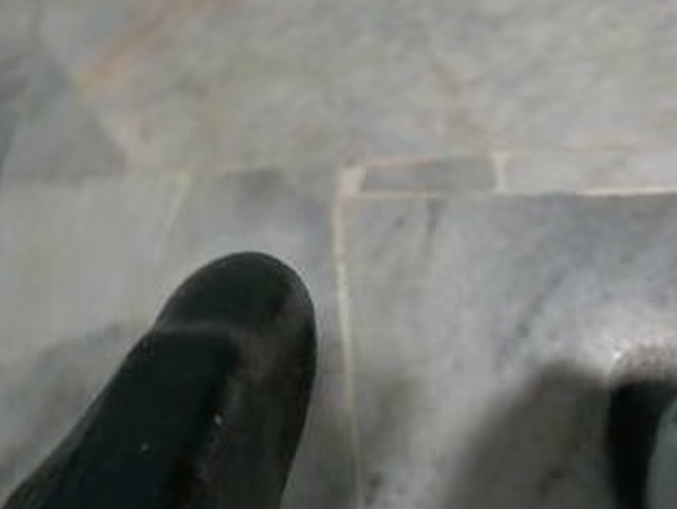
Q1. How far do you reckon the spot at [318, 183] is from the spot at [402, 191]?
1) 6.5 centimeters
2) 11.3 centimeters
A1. 1

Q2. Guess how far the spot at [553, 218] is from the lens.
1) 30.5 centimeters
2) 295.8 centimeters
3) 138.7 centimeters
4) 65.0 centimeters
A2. 4

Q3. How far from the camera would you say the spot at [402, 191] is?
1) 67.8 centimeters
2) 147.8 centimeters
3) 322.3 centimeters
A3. 1

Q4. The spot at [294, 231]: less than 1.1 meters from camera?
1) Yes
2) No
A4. 1

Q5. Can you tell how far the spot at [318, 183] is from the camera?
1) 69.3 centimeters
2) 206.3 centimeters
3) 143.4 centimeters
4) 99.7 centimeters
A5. 1

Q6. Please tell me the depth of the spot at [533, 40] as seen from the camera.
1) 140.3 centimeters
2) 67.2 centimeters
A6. 2

